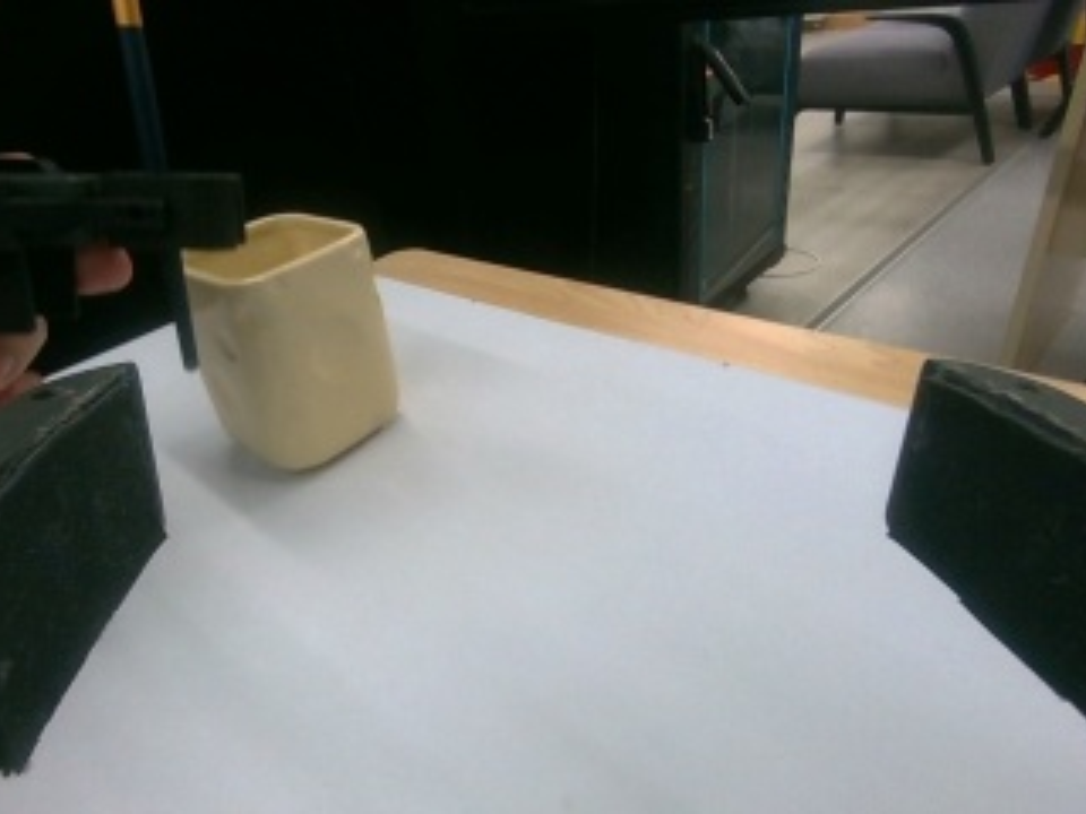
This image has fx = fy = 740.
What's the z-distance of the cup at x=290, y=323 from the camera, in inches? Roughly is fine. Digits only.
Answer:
13
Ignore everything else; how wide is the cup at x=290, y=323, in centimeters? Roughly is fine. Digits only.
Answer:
9
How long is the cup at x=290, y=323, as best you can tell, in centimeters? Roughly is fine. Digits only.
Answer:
14
